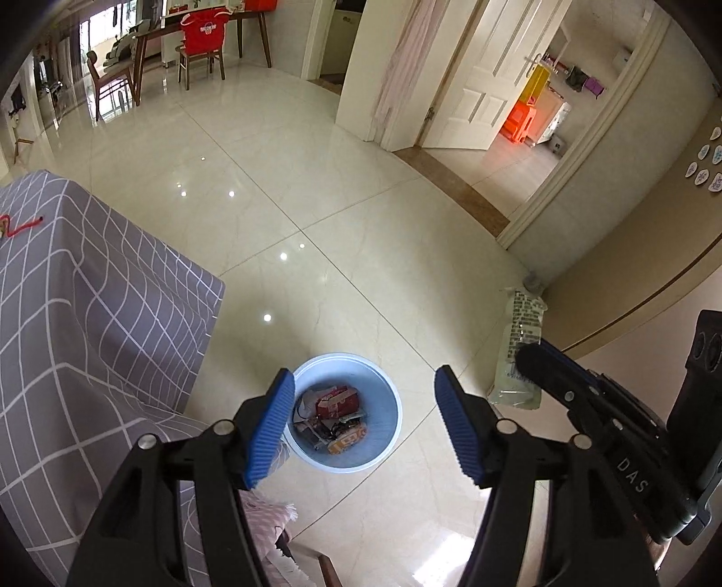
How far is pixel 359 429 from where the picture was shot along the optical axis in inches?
26.73

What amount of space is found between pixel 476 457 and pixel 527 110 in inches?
128.61

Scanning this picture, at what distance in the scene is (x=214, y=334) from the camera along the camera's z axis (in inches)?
30.06

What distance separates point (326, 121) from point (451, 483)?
6.560 ft

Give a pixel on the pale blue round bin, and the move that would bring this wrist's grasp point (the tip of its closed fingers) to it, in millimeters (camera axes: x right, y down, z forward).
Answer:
[391, 422], offset (62, 224, 420)

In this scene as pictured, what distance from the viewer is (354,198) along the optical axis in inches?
46.71

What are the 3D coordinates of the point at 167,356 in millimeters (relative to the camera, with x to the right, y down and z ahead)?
(-246, 70, 282)

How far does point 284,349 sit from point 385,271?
1.541 ft

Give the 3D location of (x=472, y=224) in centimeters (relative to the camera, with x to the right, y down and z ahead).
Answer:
(56.7, -39.5, 132.2)

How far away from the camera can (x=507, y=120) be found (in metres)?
2.22

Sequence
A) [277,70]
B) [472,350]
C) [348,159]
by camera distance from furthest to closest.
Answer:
[277,70]
[348,159]
[472,350]

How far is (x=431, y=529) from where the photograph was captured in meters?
0.62

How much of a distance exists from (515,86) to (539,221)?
1.24 m

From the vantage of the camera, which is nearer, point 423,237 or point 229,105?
point 423,237

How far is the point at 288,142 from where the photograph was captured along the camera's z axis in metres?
1.32

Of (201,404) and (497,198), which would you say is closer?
(201,404)

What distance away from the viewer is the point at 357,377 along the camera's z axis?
644 millimetres

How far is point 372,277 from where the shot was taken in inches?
39.35
